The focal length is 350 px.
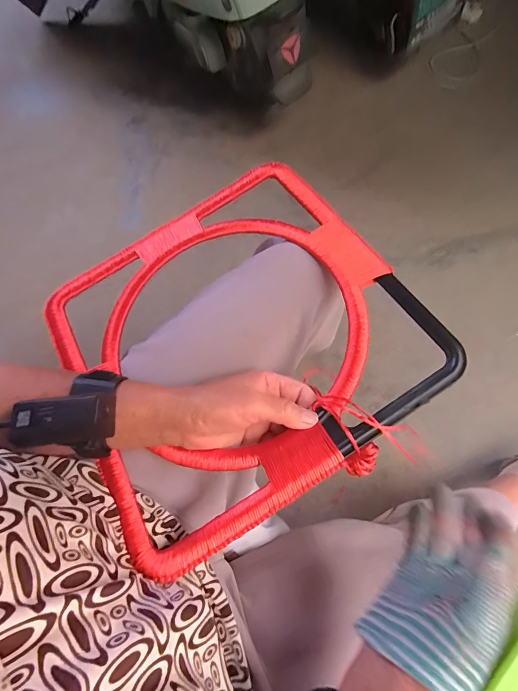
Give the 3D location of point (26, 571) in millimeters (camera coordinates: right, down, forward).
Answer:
(-120, 117, 180)

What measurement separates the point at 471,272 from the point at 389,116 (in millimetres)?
617

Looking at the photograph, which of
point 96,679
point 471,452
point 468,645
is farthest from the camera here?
point 471,452

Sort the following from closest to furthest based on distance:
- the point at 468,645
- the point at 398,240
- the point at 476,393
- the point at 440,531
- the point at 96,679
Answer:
the point at 96,679, the point at 468,645, the point at 440,531, the point at 476,393, the point at 398,240

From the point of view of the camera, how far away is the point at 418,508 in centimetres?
32.4

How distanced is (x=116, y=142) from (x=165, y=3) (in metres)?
0.434

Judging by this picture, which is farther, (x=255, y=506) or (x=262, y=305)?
(x=262, y=305)

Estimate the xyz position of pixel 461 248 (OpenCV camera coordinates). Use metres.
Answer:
(0.601, -0.288, 1.028)

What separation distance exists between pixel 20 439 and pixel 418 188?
124.9cm

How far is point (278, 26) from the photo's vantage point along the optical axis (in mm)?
857

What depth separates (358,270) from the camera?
13.90 inches

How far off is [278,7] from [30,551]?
1115 mm

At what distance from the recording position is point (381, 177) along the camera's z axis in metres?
1.119

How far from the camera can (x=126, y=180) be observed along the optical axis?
120.7cm

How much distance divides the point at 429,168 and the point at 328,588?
1.274 meters

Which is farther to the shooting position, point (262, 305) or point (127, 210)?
point (127, 210)

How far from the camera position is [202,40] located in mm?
1035

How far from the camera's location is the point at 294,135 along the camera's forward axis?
44.50 inches

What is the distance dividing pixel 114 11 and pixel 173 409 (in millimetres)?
1977

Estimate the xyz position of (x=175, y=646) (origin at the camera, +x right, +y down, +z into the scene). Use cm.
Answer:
(-5.3, 19.2, 22.1)

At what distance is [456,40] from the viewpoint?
139.0cm

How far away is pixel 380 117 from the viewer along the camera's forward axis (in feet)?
3.785
